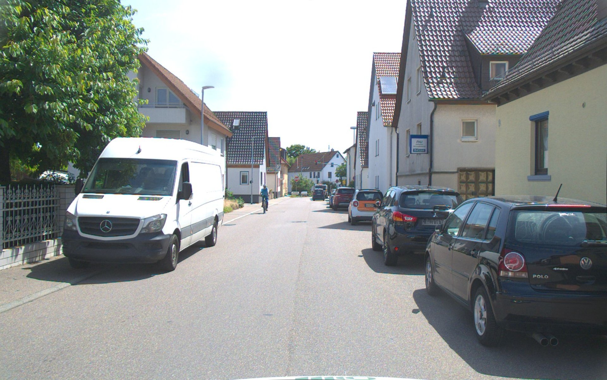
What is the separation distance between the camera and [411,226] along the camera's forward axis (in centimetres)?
1004

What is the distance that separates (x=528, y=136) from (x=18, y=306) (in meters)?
11.1

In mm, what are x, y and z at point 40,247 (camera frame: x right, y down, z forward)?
(-5546, 1190, 10575)

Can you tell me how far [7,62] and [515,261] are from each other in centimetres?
781

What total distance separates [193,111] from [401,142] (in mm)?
12865

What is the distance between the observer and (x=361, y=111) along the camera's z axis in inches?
2223

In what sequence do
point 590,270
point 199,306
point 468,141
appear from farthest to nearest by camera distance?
1. point 468,141
2. point 199,306
3. point 590,270

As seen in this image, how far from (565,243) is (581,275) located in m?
0.31

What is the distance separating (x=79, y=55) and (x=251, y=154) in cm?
4494

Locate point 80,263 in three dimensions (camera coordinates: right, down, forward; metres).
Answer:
(-4.31, 1.38, 9.64)

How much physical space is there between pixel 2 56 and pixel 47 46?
26.2 inches

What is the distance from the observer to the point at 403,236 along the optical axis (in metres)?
10.1

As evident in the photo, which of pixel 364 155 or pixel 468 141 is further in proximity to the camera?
pixel 364 155

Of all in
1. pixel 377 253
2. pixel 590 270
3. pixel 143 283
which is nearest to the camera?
pixel 590 270

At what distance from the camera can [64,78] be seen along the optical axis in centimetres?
853

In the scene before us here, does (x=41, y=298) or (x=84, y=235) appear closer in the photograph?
(x=41, y=298)

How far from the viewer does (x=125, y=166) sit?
34.2 feet

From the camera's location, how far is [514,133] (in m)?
13.2

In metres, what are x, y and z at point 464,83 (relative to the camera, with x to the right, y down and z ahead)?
(6.79, -4.26, 22.16)

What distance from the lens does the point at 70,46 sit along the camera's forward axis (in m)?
9.12

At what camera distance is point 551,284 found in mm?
4691

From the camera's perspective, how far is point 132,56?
12.9 metres

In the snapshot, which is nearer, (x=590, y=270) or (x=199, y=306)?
(x=590, y=270)
